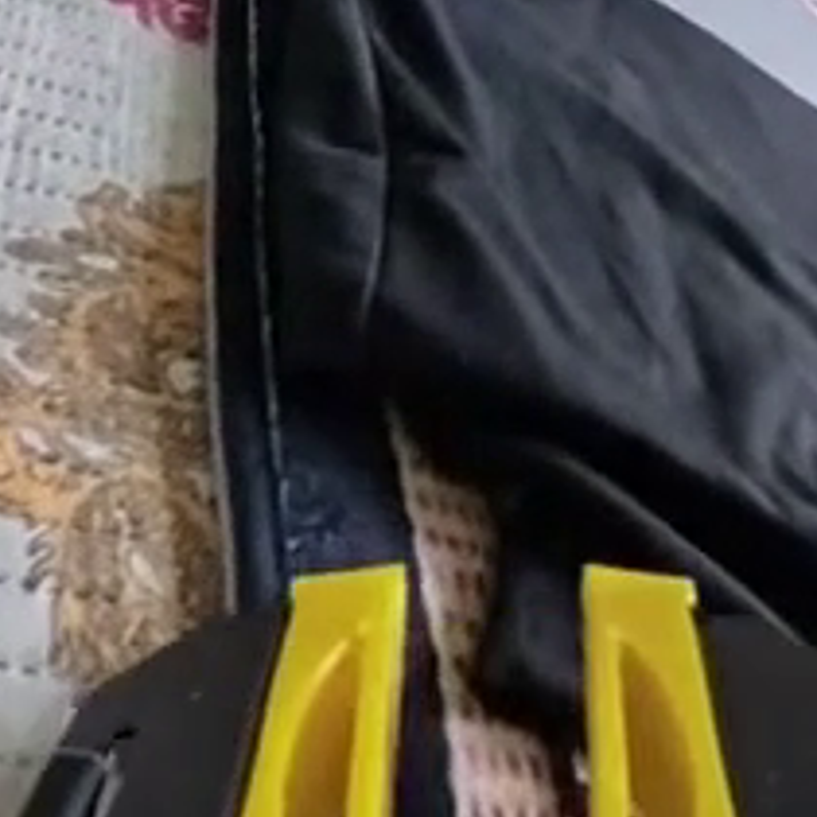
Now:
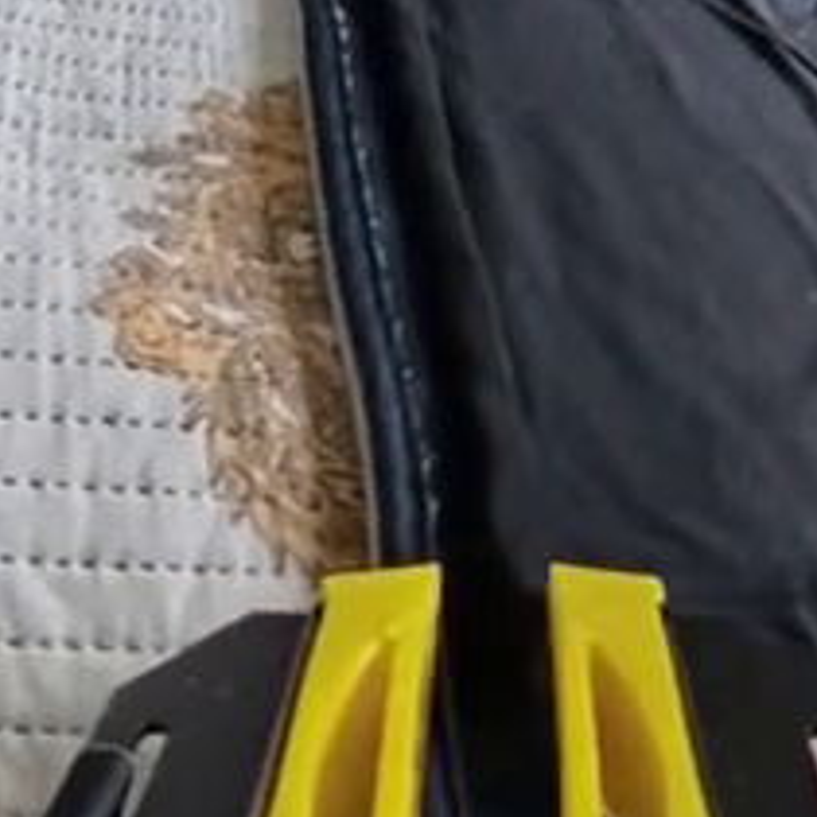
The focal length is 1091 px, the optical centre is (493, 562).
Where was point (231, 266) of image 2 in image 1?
[102, 391]
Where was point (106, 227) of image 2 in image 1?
out of view
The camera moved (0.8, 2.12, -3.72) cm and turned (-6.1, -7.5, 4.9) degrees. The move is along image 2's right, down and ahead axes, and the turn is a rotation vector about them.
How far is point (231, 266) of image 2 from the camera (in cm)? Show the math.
In image 1: (102, 391)
Lens distortion: too large to triangulate
Depth ≈ 30.2 cm
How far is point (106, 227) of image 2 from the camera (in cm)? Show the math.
In image 1: out of view, so can't triangulate
Depth ≈ 29.0 cm
